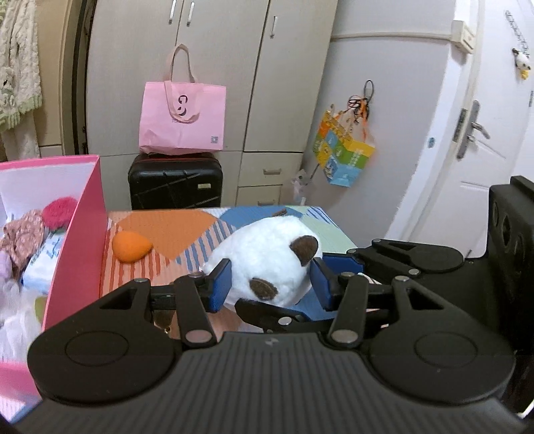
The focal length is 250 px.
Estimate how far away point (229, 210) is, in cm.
43.0
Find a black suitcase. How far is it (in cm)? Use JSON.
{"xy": [162, 181], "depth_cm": 81.0}
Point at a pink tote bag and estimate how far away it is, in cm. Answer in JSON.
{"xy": [182, 116], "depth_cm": 82.1}
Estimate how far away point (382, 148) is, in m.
0.815
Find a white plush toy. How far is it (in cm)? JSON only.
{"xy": [271, 252], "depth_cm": 15.1}
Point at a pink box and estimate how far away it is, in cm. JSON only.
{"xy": [86, 235], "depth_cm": 20.1}
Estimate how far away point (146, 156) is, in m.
0.863
